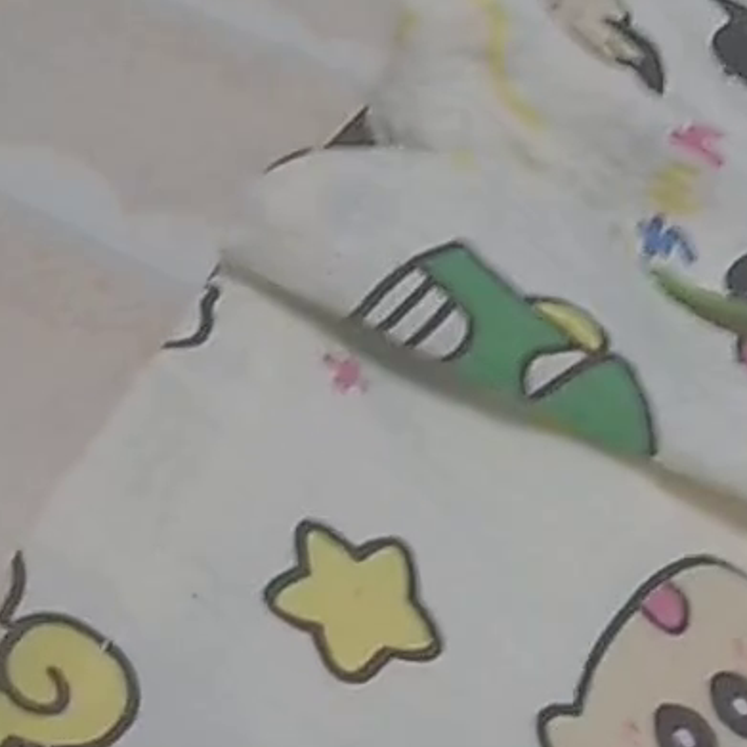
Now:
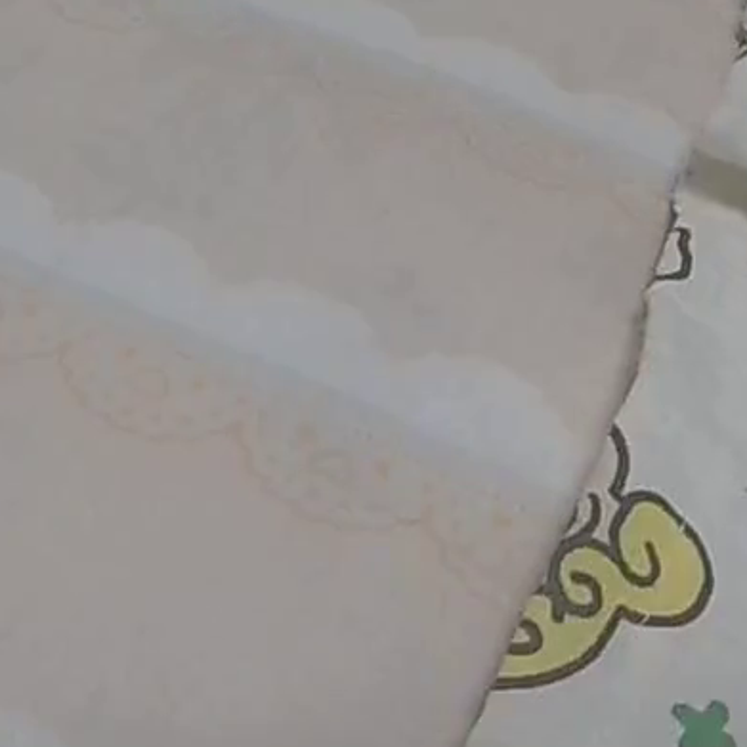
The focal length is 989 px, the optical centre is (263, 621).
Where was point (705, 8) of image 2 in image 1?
[327, 112]
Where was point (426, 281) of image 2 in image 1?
out of view
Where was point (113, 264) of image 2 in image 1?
out of view
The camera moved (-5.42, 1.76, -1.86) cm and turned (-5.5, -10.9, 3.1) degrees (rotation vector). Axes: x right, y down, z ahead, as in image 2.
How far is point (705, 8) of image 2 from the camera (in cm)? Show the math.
In image 1: (327, 112)
Lens distortion: too large to triangulate
Depth by eye ≈ 18.0 cm
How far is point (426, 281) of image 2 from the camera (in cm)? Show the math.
In image 1: out of view, so can't triangulate
Depth by eye ≈ 14.5 cm
